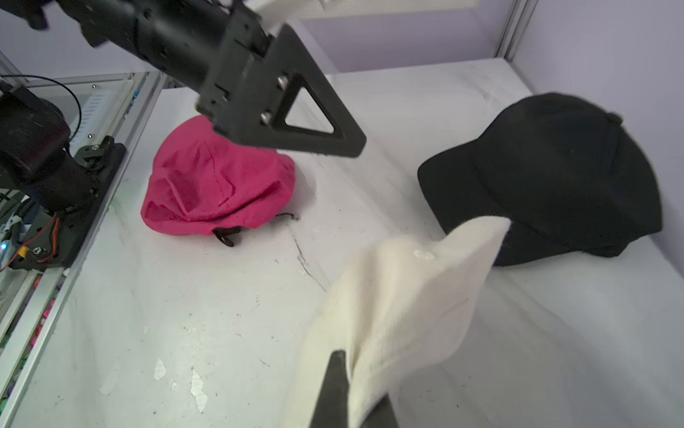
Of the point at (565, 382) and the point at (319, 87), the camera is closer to the point at (319, 87).
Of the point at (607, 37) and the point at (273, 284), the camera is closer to the point at (273, 284).
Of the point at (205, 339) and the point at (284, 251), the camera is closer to the point at (205, 339).
